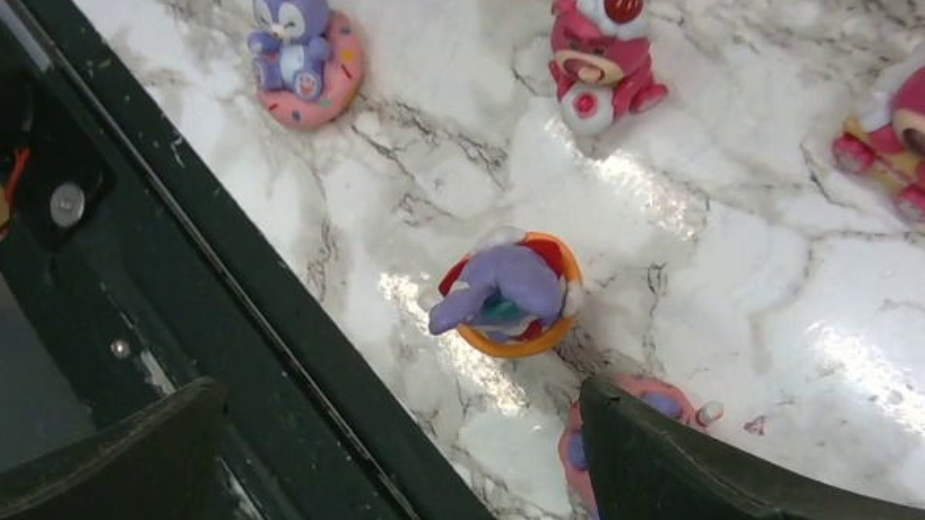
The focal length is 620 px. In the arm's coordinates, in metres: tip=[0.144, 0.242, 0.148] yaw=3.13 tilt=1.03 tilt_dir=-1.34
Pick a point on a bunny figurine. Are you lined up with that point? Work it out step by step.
Bunny figurine: at (512, 295)
Going straight down, the gripper lands at: (530, 385)
Error right in the picture ≈ 0.015 m (measured parallel to the ground, though from here the point appears left of the landing spot)
Error up in the picture ≈ 0.029 m
Picture right, in the arm's axes = (cos(yaw), sin(yaw)) = (cos(3.13), sin(3.13)) = (-1.000, 0.012)
Picture up, in the arm's axes = (-sin(yaw), cos(yaw)) = (-0.012, -1.000)
Move = error right × picture right + error up × picture up = 0.015 × (-1.000, 0.012) + 0.029 × (-0.012, -1.000) = (-0.015, -0.029) m
Target = tip + move = (0.144, 0.242) + (-0.015, -0.029) = (0.129, 0.213) m
Length of the move = √((-0.015)² + (-0.029)²) = 0.033 m
Lined up (within 0.02 m)? 0.033 ≥ 0.02, so no
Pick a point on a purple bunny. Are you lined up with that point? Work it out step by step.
Purple bunny: at (289, 46)
Going straight down, the gripper lands at: (530, 385)
Error right in the picture ≈ -0.106 m
Error up in the picture ≈ 0.167 m
Picture right, in the arm's axes = (cos(yaw), sin(yaw)) = (cos(3.13), sin(3.13)) = (-1.000, 0.012)
Picture up, in the arm's axes = (-sin(yaw), cos(yaw)) = (-0.012, -1.000)
Move = error right × picture right + error up × picture up = -0.106 × (-1.000, 0.012) + 0.167 × (-0.012, -1.000) = (0.104, -0.168) m
Target = tip + move = (0.144, 0.242) + (0.104, -0.168) = (0.248, 0.074) m
Length of the move = √(0.104² + (-0.168)²) = 0.198 m
Lined up (within 0.02 m)? 0.198 ≥ 0.02, so no
